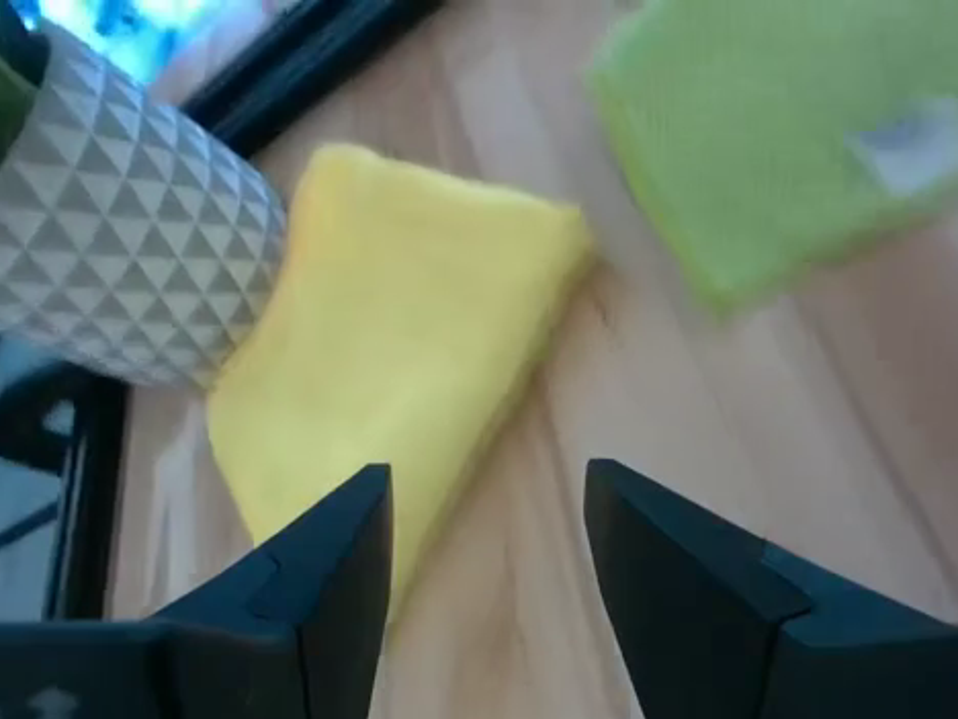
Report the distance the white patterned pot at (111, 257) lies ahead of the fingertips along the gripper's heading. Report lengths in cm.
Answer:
17.3 cm
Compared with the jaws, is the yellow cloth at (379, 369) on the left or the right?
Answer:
left
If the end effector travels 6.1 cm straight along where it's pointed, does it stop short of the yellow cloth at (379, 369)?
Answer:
yes
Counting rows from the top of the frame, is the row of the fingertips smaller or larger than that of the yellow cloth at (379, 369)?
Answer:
larger
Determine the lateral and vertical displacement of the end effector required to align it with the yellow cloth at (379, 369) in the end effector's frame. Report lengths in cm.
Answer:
left: 2.7 cm / down: 2.5 cm
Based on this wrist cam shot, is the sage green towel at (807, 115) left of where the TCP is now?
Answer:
no
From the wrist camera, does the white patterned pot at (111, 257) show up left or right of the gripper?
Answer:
left
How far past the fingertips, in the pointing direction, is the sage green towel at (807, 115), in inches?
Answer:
4.2 in
